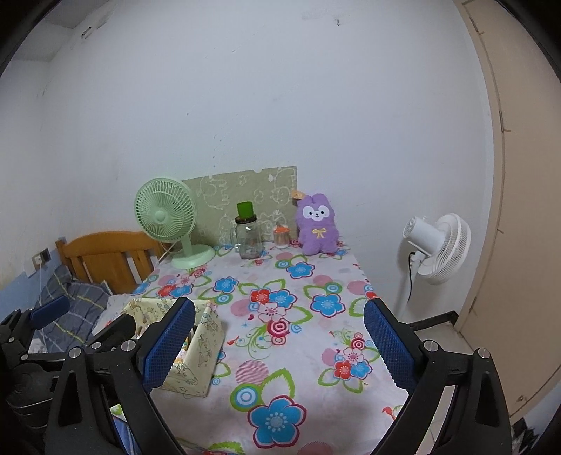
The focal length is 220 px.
For someone opposite the camera, to bring the plush rabbit at (318, 236) closer to the white floor fan at (443, 244), should I say move it to your left or right?
1: left
2: right
Answer:
1
After a 180-degree roll of the camera about its lens axis, is the plush rabbit at (318, 236) pictured to the left or right of the white floor fan at (443, 244)?
1: right
2: left
Answer:
1
